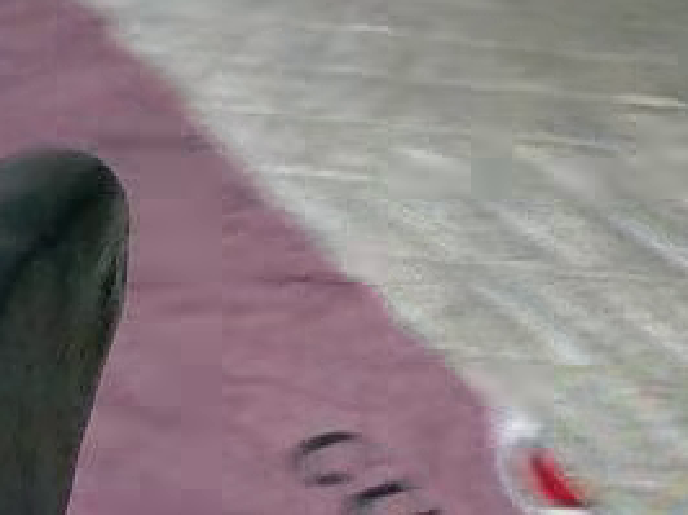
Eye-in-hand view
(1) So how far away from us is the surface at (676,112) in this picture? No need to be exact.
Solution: Roughly 958 mm.
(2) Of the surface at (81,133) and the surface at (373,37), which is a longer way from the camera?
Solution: The surface at (373,37) is deeper.
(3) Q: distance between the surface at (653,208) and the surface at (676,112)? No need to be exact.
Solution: Somewhere around 170 mm.
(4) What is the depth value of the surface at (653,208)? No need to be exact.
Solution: I'd estimate 831 mm.
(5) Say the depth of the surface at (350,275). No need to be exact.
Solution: I'd estimate 706 mm.
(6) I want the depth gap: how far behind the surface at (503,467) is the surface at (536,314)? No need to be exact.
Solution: 139 mm more distance.
